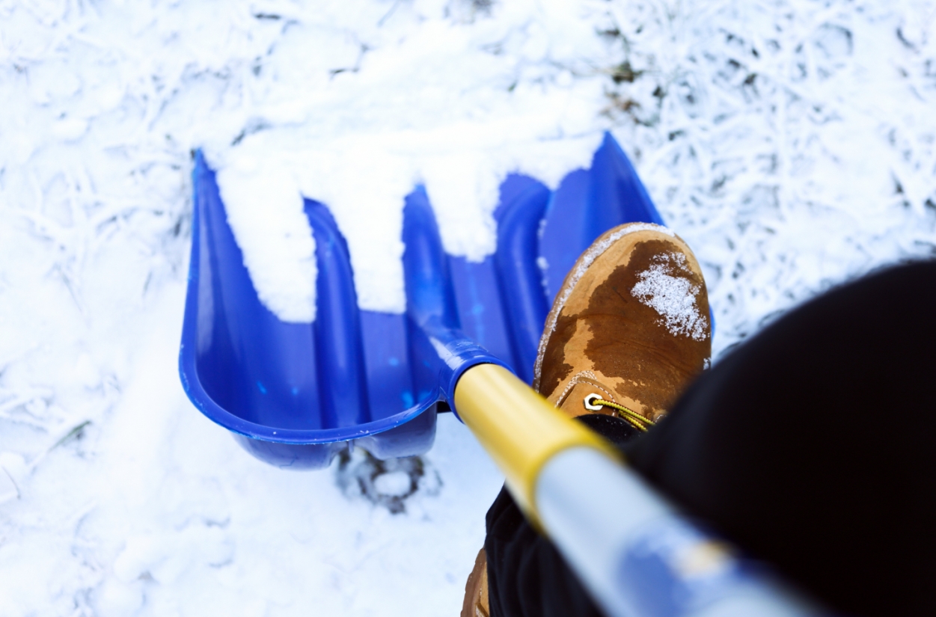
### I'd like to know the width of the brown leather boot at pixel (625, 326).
112 millimetres

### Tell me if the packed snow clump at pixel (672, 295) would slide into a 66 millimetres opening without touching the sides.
Yes

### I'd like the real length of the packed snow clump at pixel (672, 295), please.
64 millimetres

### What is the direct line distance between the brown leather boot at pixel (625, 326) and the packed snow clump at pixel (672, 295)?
38 millimetres

